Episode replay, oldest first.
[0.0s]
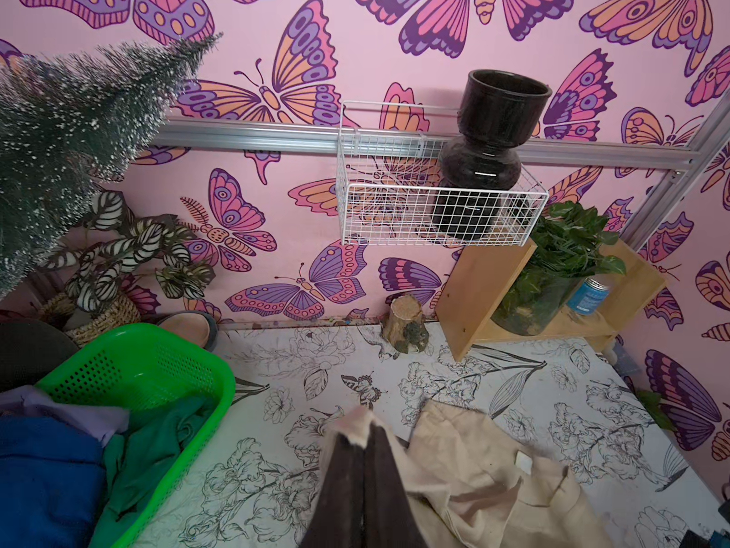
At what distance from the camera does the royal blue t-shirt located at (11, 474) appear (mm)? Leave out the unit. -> 348
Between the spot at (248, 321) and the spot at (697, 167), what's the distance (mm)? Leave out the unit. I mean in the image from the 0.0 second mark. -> 970
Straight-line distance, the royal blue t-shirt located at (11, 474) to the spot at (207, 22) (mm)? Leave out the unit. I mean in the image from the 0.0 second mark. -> 554
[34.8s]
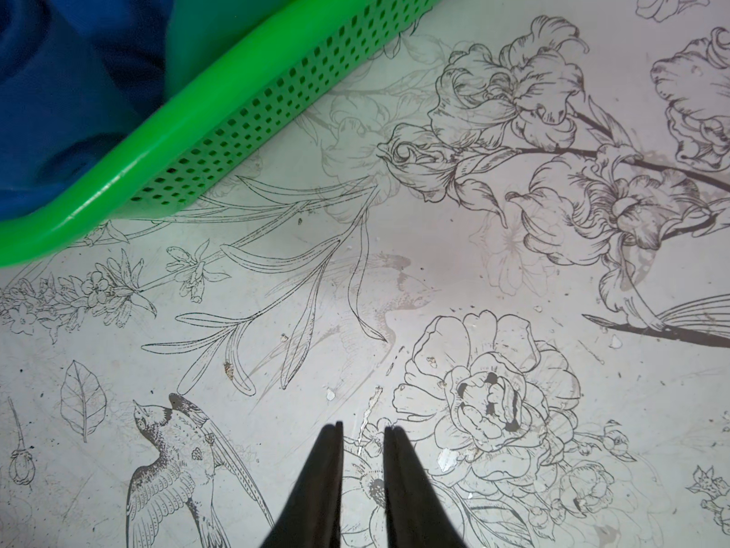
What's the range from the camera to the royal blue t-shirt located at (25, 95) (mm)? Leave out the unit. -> 75
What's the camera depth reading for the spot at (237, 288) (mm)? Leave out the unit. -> 203
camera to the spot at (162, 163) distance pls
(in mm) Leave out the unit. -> 111
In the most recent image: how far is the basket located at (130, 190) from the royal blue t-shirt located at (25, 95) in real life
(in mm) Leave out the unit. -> 40
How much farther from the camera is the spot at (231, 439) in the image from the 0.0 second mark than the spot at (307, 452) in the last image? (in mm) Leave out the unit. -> 325
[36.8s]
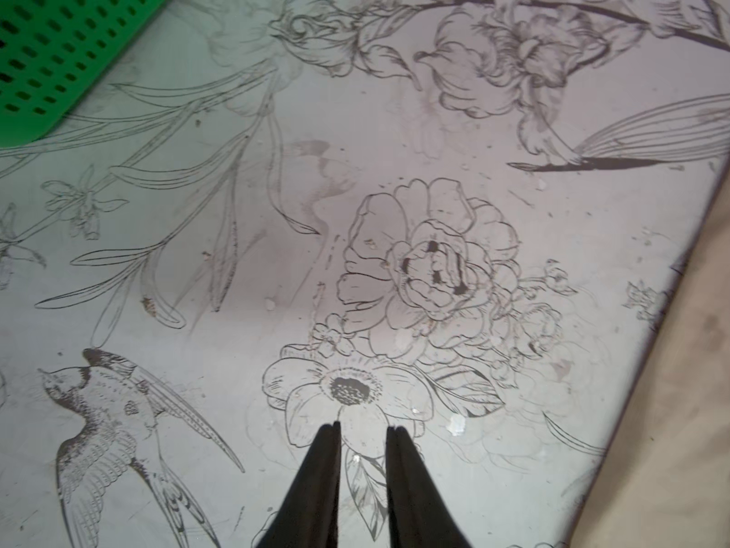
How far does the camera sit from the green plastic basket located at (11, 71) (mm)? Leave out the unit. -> 127
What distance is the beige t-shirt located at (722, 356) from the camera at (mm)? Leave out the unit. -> 185
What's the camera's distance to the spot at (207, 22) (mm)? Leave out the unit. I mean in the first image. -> 390
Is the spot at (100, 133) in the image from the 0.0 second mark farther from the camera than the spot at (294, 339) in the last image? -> yes
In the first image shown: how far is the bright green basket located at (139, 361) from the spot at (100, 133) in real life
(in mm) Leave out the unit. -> 452
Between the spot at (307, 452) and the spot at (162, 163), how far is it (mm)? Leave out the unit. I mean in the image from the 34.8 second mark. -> 170
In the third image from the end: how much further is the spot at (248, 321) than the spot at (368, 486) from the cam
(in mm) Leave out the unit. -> 645
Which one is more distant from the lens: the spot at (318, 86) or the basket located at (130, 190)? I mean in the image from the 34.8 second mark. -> spot at (318, 86)
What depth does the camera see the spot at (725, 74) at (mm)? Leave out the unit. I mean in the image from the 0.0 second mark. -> 518
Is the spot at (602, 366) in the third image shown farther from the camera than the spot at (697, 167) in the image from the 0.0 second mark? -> no
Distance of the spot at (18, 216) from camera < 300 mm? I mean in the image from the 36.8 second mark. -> yes
